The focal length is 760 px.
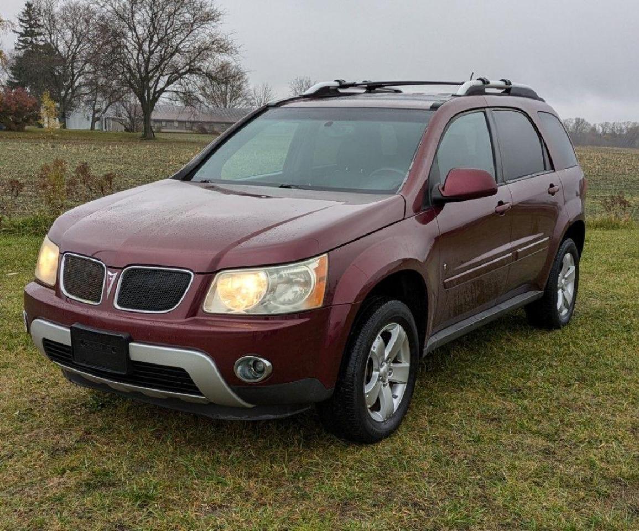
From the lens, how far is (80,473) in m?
3.48

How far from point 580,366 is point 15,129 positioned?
2704 inches

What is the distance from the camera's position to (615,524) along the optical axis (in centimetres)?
308

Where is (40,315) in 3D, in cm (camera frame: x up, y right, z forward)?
(-24, -133, 365)

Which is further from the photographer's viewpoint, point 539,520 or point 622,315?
point 622,315

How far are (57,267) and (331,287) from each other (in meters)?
1.37

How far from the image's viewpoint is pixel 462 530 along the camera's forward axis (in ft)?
9.99

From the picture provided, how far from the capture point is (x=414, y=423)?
13.4 ft

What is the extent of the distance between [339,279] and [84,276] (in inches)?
46.6

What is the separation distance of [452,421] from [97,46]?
56110 millimetres

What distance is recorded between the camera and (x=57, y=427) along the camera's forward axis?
399cm

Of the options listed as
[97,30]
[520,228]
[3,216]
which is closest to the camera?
[520,228]

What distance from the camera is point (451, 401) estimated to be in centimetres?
443

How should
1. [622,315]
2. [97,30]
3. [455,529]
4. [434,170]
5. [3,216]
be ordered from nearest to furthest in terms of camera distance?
1. [455,529]
2. [434,170]
3. [622,315]
4. [3,216]
5. [97,30]

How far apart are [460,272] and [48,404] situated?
8.04 feet

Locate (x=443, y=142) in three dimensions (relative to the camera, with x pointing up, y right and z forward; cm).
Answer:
(71, 72, 440)

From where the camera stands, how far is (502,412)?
4270 mm

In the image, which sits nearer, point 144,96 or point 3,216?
point 3,216

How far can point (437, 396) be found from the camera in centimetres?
450

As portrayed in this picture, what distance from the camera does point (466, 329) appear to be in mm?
4566

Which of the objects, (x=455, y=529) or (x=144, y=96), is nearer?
(x=455, y=529)

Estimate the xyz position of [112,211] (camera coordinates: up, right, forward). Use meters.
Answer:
(0.28, -1.05, 3.88)

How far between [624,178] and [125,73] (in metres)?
38.4
